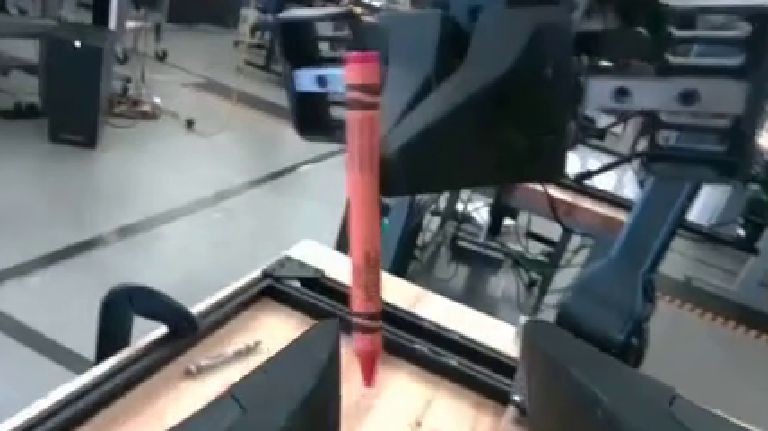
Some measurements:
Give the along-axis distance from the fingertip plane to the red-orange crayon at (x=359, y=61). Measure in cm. 5.3
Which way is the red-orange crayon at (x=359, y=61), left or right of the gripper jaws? left
